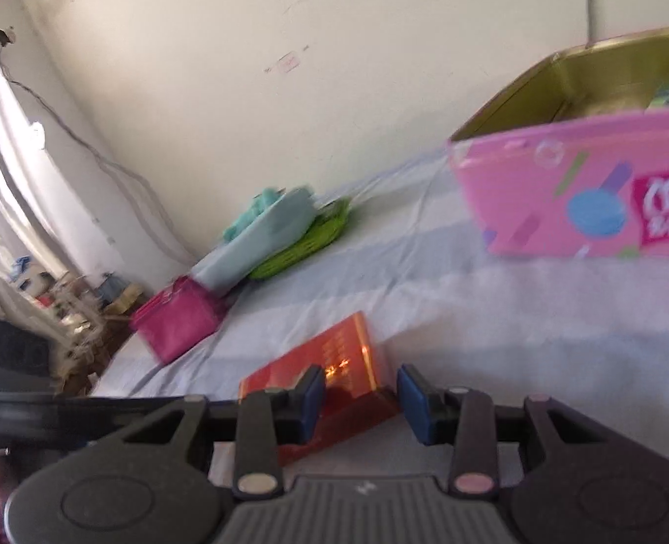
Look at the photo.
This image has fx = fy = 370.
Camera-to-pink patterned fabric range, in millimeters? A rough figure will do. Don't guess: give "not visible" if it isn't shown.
not visible
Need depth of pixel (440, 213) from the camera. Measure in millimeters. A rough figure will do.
Pixel (440, 213) sits about 282 mm away.
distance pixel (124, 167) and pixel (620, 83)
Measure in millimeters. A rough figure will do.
I'd say 980 mm.
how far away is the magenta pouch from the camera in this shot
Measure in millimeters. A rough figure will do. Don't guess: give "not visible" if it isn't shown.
Maybe 360 mm.
